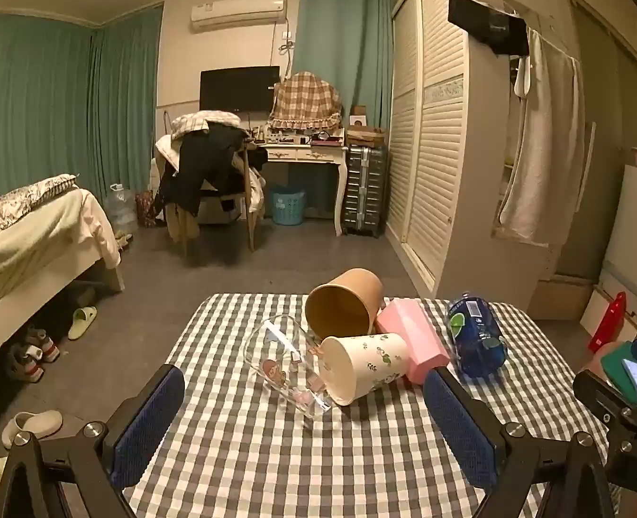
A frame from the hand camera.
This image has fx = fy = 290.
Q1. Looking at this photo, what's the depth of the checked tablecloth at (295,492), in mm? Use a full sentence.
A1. Along the camera's viewing axis, the checked tablecloth at (295,492) is 181 millimeters out.

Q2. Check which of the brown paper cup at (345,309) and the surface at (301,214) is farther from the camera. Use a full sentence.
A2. Of the brown paper cup at (345,309) and the surface at (301,214), the camera is farther from the surface at (301,214).

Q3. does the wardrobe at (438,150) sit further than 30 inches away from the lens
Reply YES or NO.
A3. YES

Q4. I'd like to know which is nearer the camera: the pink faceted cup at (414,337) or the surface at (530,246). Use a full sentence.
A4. Measured from the camera, the closer of the pink faceted cup at (414,337) and the surface at (530,246) is the pink faceted cup at (414,337).

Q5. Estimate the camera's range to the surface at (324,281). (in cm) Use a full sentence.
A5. The camera sees the surface at (324,281) at a depth of 163.1 centimeters.

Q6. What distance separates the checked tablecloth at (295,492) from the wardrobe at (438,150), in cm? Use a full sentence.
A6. Measured in 3D, the distance from the checked tablecloth at (295,492) to the wardrobe at (438,150) is 158.8 centimeters.

